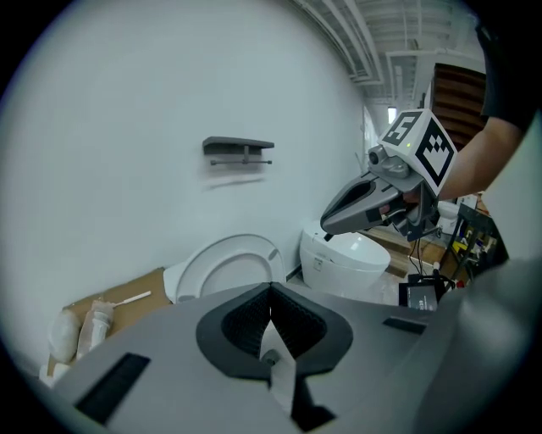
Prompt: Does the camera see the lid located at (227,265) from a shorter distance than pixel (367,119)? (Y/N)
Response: Y

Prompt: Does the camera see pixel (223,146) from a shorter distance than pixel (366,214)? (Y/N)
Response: N

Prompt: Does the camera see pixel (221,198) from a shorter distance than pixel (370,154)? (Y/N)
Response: N

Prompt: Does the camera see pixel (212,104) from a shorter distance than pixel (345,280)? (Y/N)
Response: Y

